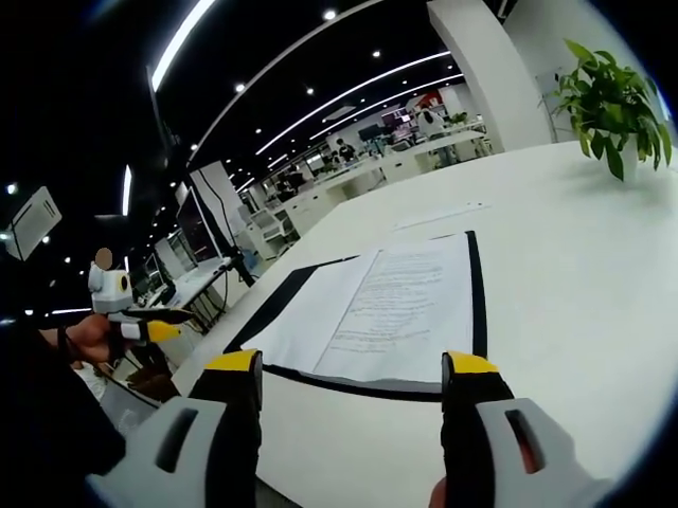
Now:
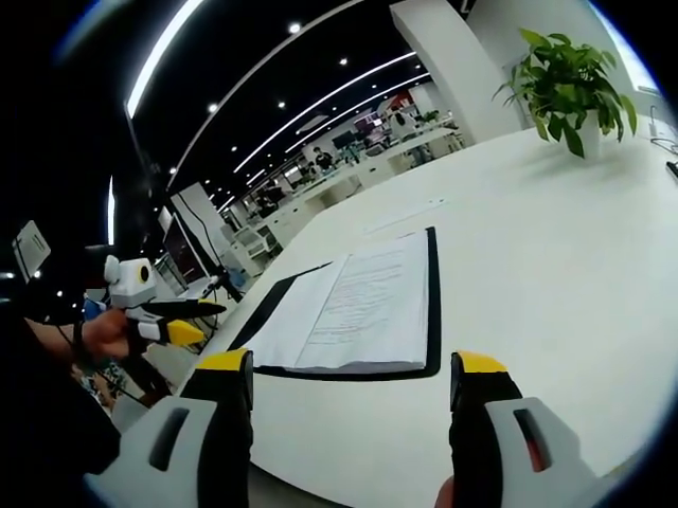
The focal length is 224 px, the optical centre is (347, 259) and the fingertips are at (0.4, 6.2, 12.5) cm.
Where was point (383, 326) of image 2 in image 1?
[423, 338]
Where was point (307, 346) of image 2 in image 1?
[329, 351]
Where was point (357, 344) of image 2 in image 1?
[391, 356]
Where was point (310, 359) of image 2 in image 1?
[333, 366]
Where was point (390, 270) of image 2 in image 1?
[428, 273]
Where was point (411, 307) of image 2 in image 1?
[454, 319]
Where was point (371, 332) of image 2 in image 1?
[408, 344]
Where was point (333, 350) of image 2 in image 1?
[361, 360]
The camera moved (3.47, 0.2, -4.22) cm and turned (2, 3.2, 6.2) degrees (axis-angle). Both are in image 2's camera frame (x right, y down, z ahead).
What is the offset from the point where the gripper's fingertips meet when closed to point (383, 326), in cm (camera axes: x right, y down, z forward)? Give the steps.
Match in image 1: (423, 338)
Lens distortion: too large to triangulate
Depth by eye ≈ 26.8 cm
Right of the camera ≈ 4.5 cm
Down from the camera ≈ 8.4 cm
From the fingertips = (right, down, depth) − fingertips = (4.5, 8.4, 26.8) − (0.4, 6.2, 12.5) = (4.1, 2.2, 14.3) cm
Between the fingers? no
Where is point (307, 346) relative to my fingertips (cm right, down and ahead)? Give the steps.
Match in image 1: (329, 351)
Lens distortion: too large to triangulate
Depth by eye ≈ 31.7 cm
Right of the camera ≈ -6.0 cm
Down from the camera ≈ 13.2 cm
From the fingertips = (right, down, depth) − fingertips = (-6.0, 13.2, 31.7) − (0.4, 6.2, 12.5) = (-6.4, 7.0, 19.2) cm
Between the fingers? no
